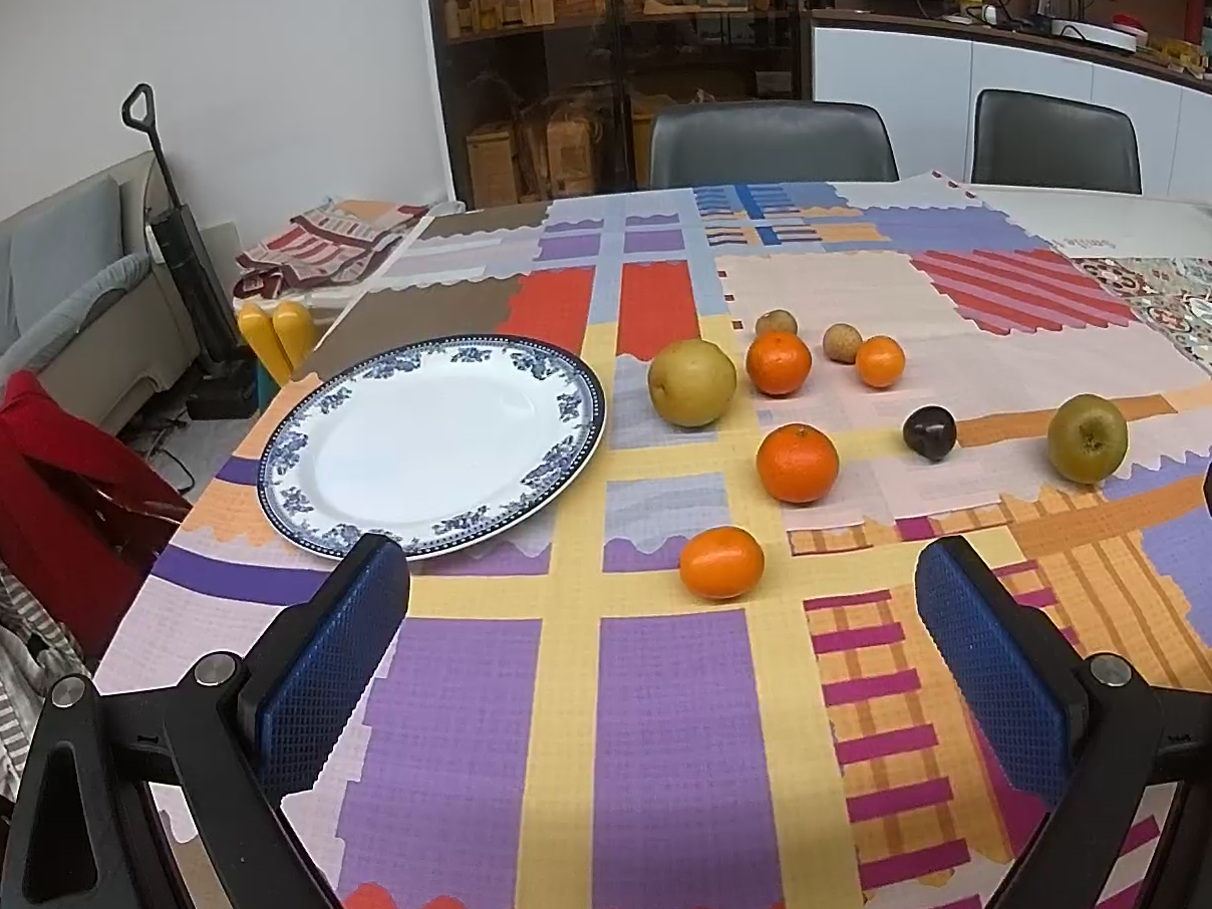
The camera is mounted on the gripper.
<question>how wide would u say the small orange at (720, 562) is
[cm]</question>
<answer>3.5 centimetres</answer>
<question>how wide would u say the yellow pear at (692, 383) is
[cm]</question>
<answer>5.0 centimetres</answer>
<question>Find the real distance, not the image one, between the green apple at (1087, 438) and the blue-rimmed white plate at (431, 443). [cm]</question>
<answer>It comes to 36.5 centimetres.</answer>
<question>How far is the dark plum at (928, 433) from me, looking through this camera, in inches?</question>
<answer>It's roughly 11.9 inches from the lens.</answer>
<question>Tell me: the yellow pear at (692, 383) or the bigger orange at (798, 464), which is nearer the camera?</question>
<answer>It's the bigger orange.</answer>
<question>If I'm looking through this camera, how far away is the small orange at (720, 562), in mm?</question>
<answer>238 millimetres, roughly.</answer>
